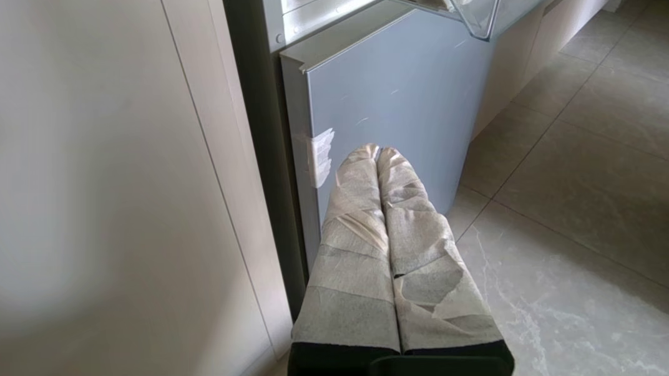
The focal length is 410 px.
* **measured depth of point 58,94:** 33 cm
* **nearest to cam (point 163,183|point 657,5):** point 163,183
* **distance camera to point 648,308:** 108 cm
* **larger camera distance point 503,47 or point 62,312:** point 503,47
* **depth at point 626,22:** 221 cm
